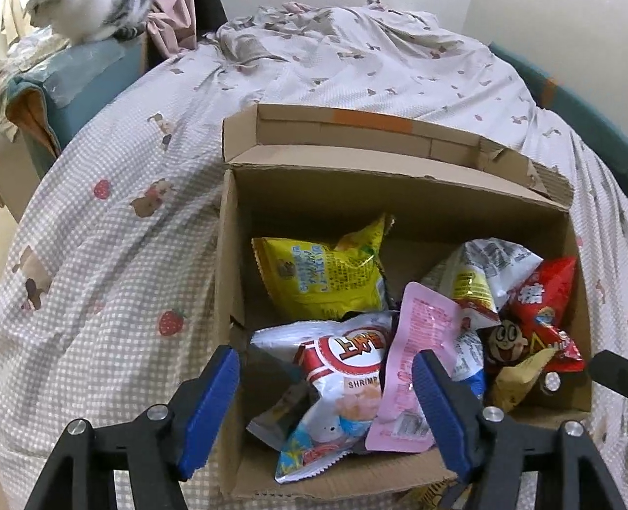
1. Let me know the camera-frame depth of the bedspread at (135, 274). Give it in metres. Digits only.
0.257
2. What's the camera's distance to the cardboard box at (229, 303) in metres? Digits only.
0.164
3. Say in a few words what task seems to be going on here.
Picking or packing snack packets
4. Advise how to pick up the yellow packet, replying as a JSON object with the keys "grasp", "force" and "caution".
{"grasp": "pinch the crimped upper edge or the sides from above", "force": "light", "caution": "avoid squeezing hard, as the contents may crush or the packet may burst"}
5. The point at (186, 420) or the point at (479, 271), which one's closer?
point at (186, 420)
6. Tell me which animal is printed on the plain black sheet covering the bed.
The sheet isn't plain black; it's a pale checked one printed with small brown animals, possibly bears or dogs, and strawberries.
